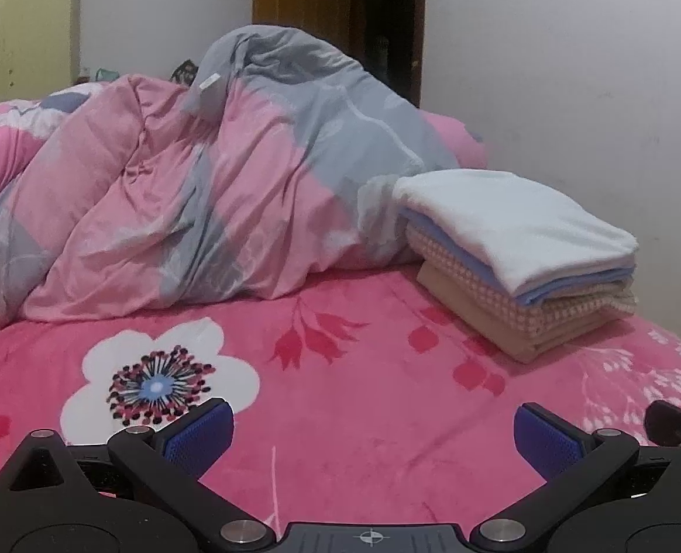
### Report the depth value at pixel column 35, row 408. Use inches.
Approximately 16.1 inches.

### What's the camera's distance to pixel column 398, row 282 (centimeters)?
68.6 centimeters, roughly.

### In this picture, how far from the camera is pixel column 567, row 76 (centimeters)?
Close to 128.6 centimeters.

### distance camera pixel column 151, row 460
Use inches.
3.2 inches, roughly.

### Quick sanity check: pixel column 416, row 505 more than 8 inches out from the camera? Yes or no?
yes

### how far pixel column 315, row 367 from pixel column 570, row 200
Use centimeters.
roughly 42.7 centimeters

